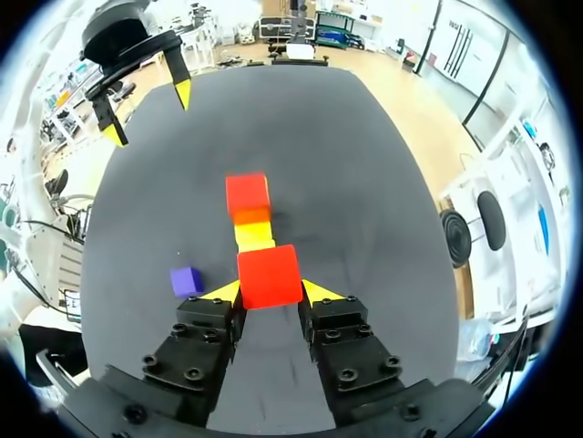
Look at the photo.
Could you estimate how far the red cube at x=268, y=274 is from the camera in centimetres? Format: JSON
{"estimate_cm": 8.7}
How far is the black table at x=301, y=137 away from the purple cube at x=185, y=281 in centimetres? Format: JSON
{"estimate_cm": 29.0}
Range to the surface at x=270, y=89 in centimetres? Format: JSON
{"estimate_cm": 39.3}
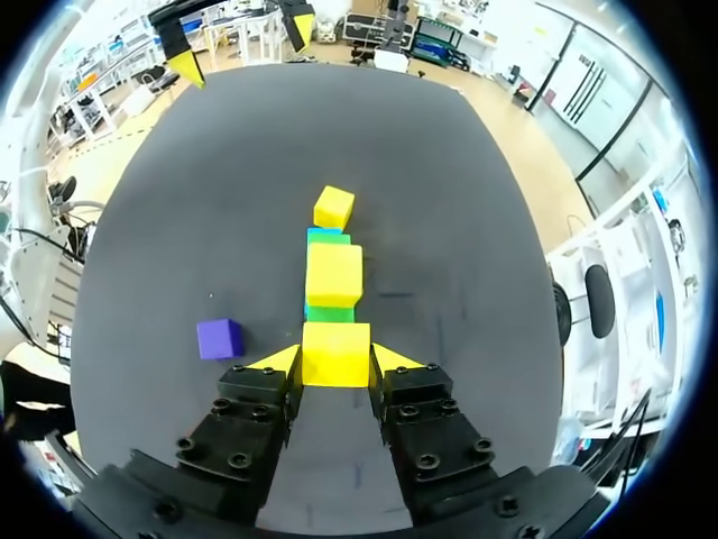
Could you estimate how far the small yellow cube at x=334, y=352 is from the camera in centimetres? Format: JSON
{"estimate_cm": 10.0}
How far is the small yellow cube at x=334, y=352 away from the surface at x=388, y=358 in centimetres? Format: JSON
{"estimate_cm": 2.5}
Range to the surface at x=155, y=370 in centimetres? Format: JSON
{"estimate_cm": 16.0}
